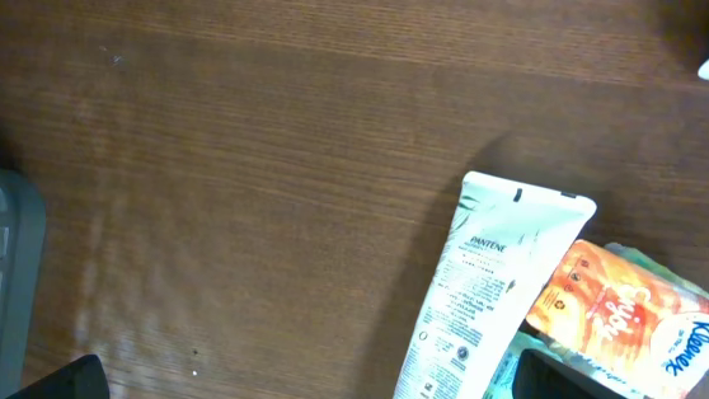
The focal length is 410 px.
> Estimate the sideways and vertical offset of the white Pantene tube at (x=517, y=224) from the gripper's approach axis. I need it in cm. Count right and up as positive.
+11.4, -2.6
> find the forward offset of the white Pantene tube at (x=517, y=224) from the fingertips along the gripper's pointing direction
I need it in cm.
13.7
